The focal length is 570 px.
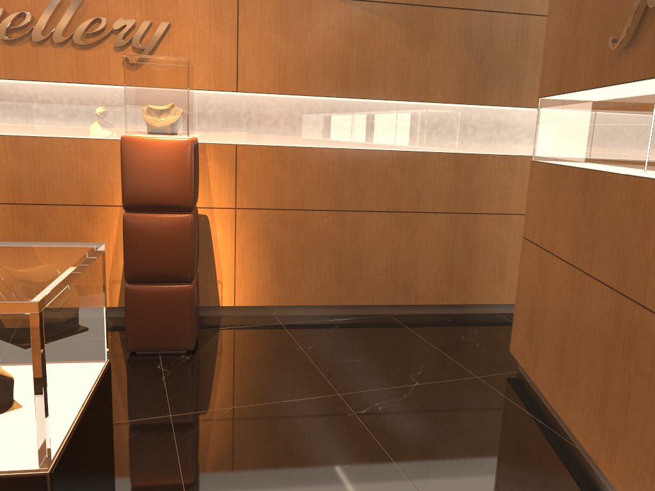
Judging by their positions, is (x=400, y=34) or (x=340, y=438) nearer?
(x=340, y=438)

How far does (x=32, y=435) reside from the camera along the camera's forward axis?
46.2 inches

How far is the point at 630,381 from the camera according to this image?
7.85ft

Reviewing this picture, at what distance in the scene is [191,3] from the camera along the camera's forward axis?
14.0 ft

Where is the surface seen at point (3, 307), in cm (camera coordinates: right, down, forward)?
(-64, 12, 111)

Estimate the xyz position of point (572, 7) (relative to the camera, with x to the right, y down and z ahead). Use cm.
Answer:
(138, -134, 320)

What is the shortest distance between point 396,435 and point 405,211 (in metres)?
2.25

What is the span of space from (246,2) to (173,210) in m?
1.76

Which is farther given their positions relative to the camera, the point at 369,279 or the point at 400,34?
the point at 369,279

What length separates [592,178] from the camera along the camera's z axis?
2839mm

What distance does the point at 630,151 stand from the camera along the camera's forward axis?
249cm

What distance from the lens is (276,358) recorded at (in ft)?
13.1

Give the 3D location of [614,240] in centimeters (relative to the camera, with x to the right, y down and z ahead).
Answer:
(131, -2, 259)

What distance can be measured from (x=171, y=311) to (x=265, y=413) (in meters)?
1.09

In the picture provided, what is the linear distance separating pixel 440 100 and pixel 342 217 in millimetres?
1264

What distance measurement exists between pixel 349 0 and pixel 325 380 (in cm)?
290

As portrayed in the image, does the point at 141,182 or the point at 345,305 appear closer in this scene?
the point at 141,182

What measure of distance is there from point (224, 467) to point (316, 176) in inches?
102

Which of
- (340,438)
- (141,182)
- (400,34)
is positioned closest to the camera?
(340,438)

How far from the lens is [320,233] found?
4772 mm

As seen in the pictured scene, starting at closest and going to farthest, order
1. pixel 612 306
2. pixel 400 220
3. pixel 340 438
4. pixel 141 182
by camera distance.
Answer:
pixel 612 306, pixel 340 438, pixel 141 182, pixel 400 220

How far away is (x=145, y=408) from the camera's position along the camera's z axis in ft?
10.5

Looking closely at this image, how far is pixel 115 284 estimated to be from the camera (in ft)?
15.0
